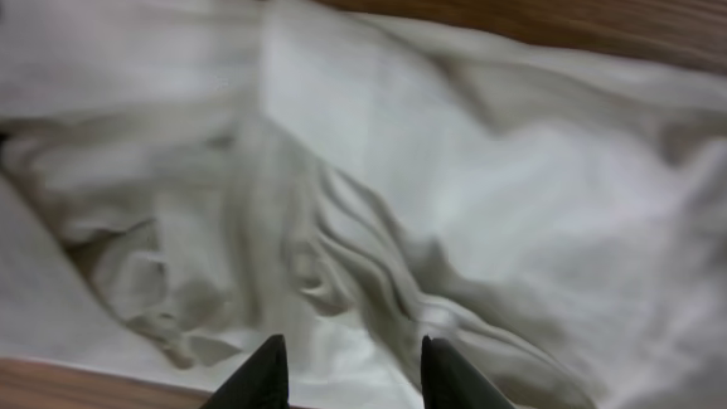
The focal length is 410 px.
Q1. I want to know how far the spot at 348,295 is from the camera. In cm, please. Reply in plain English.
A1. 14 cm, roughly.

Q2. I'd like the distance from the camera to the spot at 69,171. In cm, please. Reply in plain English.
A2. 13 cm or so.

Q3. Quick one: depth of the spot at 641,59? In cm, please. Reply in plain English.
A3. I'd estimate 11 cm.

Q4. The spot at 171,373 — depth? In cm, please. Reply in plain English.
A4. Estimated at 15 cm.

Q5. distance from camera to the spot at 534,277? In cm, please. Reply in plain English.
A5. Its depth is about 14 cm.

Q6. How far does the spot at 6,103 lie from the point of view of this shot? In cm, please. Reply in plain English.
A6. About 13 cm from the camera.

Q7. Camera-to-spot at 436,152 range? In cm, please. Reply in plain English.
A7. Roughly 12 cm.

